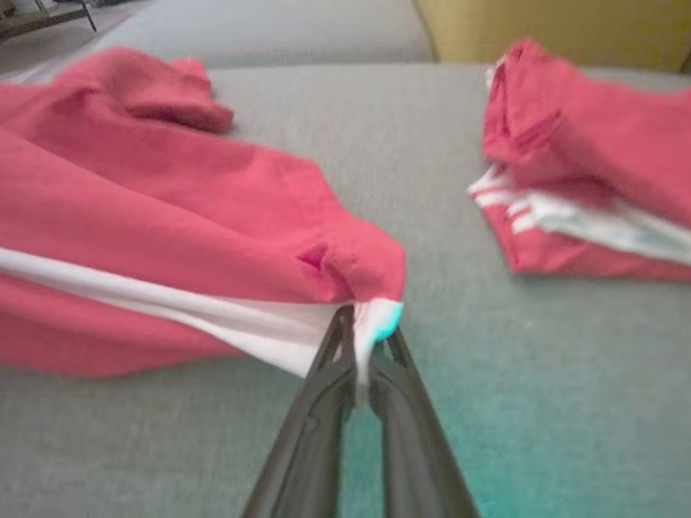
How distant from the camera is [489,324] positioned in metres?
0.14

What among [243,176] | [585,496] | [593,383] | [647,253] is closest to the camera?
[585,496]

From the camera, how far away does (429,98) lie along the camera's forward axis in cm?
27.1

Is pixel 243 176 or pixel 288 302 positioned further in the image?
pixel 243 176

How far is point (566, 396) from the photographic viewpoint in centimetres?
11.7

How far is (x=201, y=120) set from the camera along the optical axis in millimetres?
236

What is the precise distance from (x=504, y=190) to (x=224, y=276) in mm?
135

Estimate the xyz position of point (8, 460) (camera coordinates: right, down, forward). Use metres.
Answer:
(-0.116, 0.069, 0.115)

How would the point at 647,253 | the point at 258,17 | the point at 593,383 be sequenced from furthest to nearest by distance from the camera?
the point at 258,17 > the point at 647,253 > the point at 593,383

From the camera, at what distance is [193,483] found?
0.354 feet

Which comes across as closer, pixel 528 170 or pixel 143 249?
pixel 143 249

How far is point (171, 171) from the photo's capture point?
0.18 metres

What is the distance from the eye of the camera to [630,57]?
451 mm

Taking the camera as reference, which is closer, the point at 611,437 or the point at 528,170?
the point at 611,437

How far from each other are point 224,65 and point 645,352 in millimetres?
587

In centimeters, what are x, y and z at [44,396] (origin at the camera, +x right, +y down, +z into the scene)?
(-11.1, 5.1, 12.8)

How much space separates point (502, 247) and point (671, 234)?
6.7 cm

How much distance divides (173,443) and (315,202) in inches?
4.36

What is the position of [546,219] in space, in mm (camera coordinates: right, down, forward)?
(83, -16, 144)

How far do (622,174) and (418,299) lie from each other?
0.10 metres

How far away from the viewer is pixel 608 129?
17.7 centimetres

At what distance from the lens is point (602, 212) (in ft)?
0.49

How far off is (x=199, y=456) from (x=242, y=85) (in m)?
0.29
